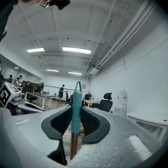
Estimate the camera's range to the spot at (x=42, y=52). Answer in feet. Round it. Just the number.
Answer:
8
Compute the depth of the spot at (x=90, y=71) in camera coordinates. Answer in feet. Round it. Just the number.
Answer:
12
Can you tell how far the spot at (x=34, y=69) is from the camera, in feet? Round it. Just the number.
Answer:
10
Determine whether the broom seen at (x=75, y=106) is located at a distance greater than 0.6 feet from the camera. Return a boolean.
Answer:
False
